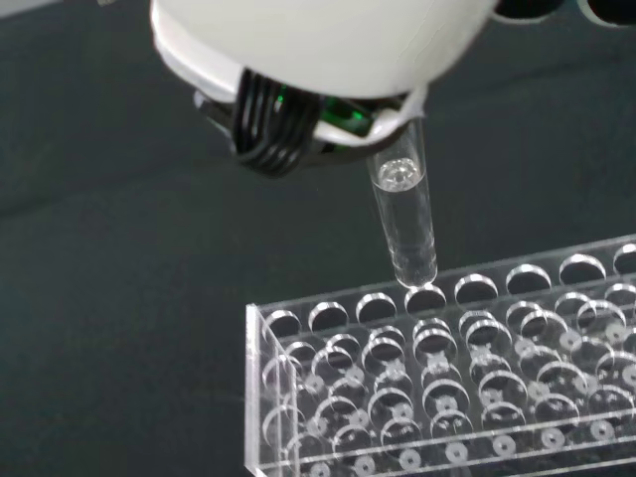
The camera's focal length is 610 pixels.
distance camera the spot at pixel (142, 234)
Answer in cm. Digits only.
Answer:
46.1
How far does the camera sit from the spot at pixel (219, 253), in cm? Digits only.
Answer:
43.3
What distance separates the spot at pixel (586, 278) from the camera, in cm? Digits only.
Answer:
35.9
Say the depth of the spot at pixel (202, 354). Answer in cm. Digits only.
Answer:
38.7
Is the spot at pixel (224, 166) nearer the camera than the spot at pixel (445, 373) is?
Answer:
No
